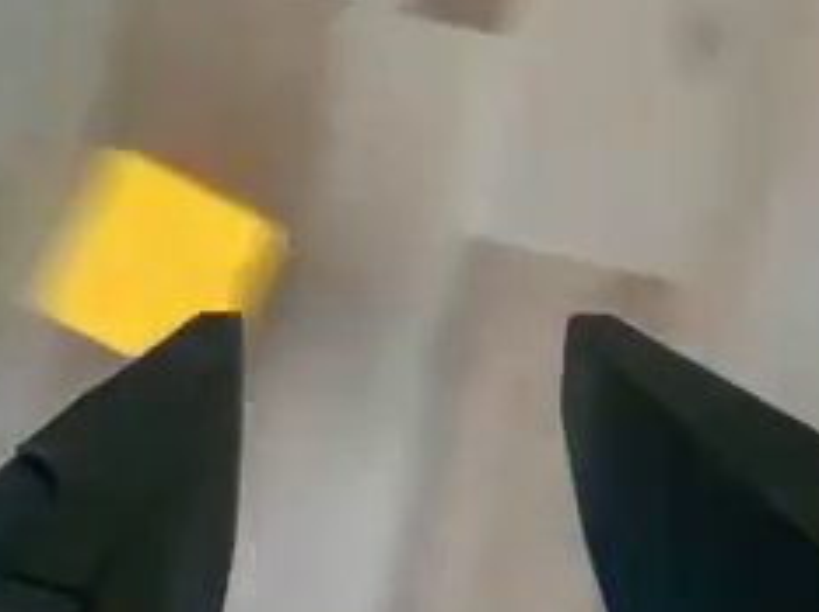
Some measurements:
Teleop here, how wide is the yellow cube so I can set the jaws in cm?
3.3 cm
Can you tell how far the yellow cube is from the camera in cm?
18.7 cm
